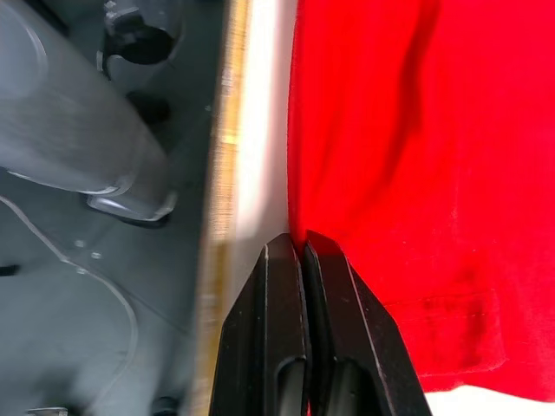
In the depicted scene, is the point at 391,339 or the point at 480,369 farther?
the point at 480,369

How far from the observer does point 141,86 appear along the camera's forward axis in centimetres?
77.8

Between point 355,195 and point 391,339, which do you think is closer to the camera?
point 391,339

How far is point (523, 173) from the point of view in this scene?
11.9 cm

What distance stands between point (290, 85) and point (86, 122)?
0.730ft

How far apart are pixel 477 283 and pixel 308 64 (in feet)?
0.291

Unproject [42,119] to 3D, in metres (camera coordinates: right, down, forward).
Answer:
(-0.161, -0.059, 0.231)

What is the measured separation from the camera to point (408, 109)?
11.4 centimetres

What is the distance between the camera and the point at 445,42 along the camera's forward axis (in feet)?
0.392

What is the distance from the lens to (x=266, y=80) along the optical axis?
109mm

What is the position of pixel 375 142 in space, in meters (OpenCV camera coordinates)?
(0.032, -0.021, 0.111)

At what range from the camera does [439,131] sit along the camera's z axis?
113 mm

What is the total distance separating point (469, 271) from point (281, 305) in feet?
0.250

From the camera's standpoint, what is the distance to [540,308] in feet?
0.361

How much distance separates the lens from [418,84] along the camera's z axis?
0.380ft

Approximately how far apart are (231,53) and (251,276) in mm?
73

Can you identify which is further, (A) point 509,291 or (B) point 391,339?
(A) point 509,291

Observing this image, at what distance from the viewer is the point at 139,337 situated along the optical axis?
2.403 ft

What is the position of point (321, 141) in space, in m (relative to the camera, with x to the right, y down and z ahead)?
(0.014, -0.020, 0.106)

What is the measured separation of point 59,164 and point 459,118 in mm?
281

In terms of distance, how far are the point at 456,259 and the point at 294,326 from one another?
73 mm
